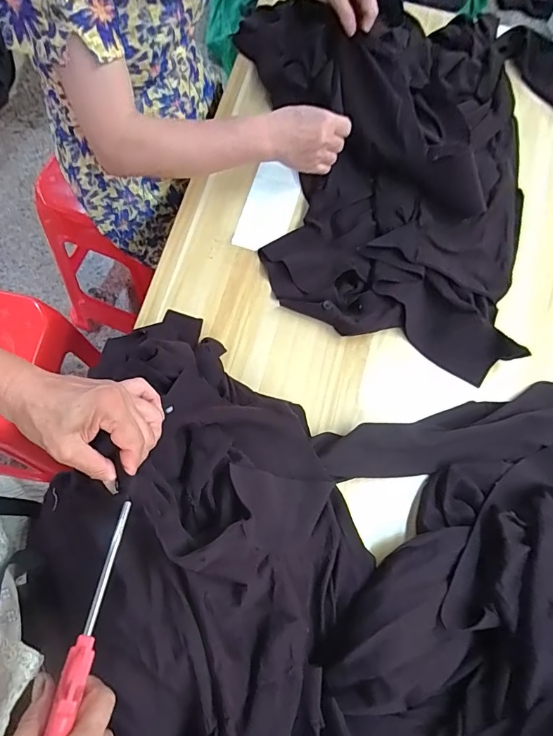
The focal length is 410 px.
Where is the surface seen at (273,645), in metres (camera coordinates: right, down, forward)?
(-0.004, 0.279, 0.374)

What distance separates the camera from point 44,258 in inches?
53.30

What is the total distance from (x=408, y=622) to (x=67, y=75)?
0.736 meters

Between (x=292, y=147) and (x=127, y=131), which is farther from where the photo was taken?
(x=292, y=147)

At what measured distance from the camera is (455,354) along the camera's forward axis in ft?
2.119

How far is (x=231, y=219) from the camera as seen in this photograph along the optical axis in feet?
2.247

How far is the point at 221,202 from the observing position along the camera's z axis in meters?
0.693

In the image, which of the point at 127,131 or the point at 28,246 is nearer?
the point at 127,131

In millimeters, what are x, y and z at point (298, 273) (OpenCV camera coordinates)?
(24, -129, 652)

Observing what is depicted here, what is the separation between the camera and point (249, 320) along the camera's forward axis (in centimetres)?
63.0

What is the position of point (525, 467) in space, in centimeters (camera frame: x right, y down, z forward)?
(32.6, 14.2, 59.0)

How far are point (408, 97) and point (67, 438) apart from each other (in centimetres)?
67.8

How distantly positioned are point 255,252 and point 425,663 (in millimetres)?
582

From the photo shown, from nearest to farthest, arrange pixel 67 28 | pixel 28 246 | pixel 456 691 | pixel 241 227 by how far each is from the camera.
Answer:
pixel 456 691
pixel 67 28
pixel 241 227
pixel 28 246

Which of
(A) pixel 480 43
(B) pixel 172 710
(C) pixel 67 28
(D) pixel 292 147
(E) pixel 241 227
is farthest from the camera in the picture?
(A) pixel 480 43

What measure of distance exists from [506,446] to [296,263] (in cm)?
38.5

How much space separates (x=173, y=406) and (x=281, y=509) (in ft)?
0.523

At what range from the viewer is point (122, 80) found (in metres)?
0.549

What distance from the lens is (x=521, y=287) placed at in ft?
2.275

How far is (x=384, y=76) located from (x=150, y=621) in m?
0.784

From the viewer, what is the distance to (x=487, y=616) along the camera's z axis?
17.88 inches

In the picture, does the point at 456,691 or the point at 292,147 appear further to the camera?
the point at 292,147

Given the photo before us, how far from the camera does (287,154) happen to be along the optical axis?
62.2 cm
